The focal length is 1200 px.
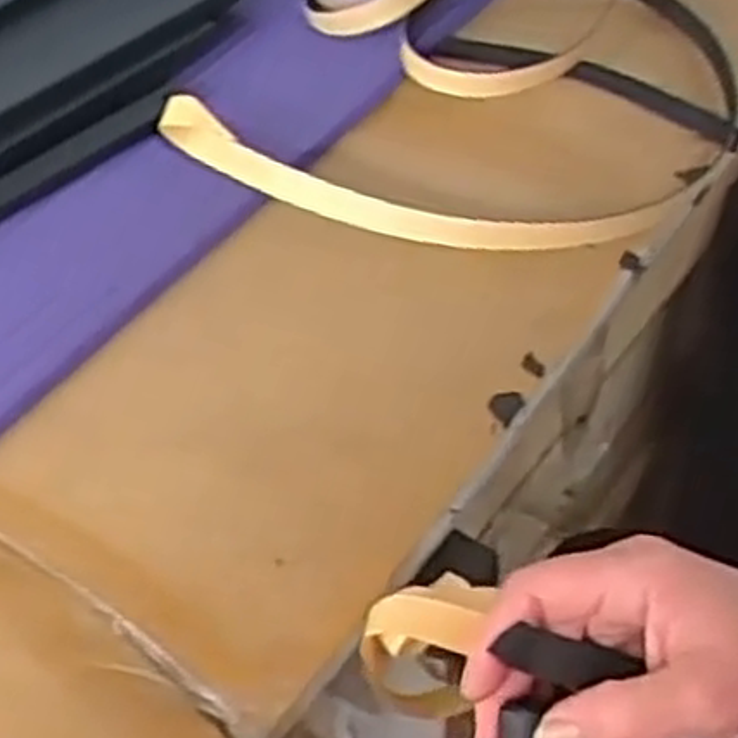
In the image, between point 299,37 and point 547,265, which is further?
point 299,37

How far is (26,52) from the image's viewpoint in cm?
63.2

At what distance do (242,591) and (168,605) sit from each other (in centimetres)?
2.6

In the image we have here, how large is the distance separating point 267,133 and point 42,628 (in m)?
0.29

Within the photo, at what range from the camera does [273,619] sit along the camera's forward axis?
0.42 m

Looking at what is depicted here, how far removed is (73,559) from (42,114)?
0.856 feet

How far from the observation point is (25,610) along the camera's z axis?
41.6 cm

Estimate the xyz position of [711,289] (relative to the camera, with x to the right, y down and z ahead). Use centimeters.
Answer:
(25.2, -5.9, 90.2)

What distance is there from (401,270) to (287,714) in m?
0.21

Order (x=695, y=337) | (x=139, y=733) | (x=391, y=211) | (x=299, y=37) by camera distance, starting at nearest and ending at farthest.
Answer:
(x=139, y=733), (x=391, y=211), (x=299, y=37), (x=695, y=337)

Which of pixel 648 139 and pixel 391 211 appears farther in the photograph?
pixel 648 139

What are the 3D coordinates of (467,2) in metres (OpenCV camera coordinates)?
(0.053, -0.198, 0.644)

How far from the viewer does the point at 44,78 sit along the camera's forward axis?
2.061 ft

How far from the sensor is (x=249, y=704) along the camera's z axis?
413 millimetres

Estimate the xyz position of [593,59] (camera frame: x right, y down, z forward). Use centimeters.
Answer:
(11.5, -15.8, 61.6)

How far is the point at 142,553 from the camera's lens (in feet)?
1.40

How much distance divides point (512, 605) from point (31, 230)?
0.29 m

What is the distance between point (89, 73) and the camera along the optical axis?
0.61 meters

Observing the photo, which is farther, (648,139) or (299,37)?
(299,37)

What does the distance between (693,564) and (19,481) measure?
246 millimetres

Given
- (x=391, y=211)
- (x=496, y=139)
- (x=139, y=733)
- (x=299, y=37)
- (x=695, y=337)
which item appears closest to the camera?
(x=139, y=733)

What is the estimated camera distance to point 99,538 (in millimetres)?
430

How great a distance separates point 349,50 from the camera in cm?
64.1
